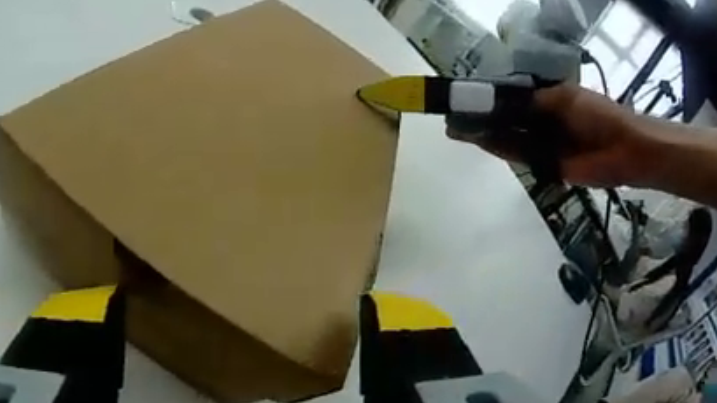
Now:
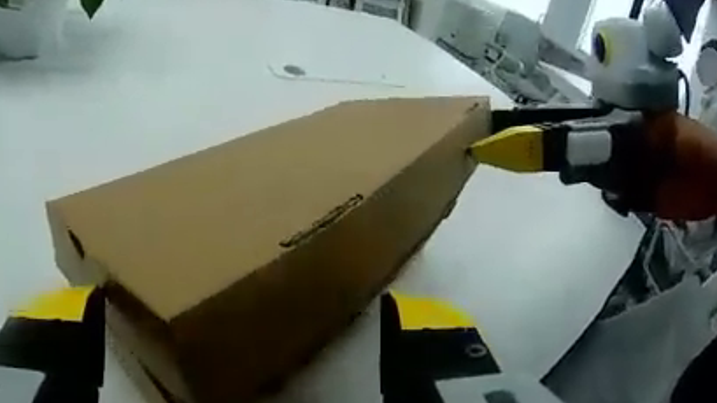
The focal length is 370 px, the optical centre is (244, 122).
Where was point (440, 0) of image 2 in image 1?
[422, 2]
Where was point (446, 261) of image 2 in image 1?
hidden
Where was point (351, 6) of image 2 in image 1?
out of view
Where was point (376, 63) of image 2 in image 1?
hidden
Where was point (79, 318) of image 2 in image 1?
on the gripper
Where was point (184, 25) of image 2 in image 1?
out of view
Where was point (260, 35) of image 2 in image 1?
out of view
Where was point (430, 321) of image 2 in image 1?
on the gripper
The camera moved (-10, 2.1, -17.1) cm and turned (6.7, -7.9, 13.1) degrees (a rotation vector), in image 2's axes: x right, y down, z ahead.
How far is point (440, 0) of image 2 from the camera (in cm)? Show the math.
Same point in image 1: (422, 2)
Lens distortion: too large to triangulate
Estimated depth ≈ 345.9 cm
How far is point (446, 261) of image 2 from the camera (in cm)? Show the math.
Same point in image 1: hidden, so can't triangulate
Estimated depth ≈ 32.1 cm
